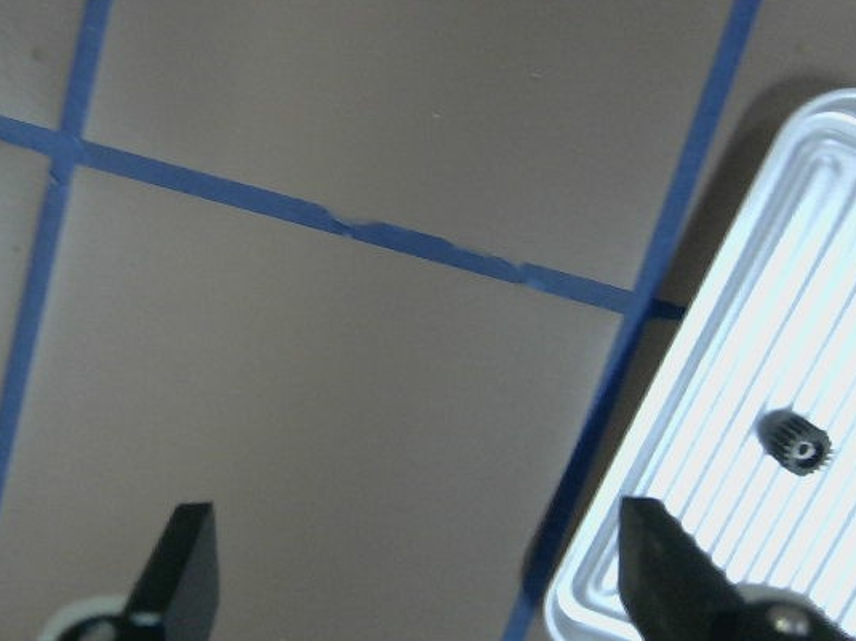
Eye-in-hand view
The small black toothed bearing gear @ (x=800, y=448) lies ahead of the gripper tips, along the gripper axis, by 145 mm.
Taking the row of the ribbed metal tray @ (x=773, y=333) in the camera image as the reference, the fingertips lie below it.
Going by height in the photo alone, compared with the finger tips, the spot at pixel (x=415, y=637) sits lower.
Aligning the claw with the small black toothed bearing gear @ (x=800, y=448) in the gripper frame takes 171 mm right and 38 mm down.
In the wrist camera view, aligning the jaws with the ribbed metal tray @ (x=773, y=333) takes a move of 157 mm right and 11 mm up.
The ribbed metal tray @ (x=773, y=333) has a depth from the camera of 303 mm.
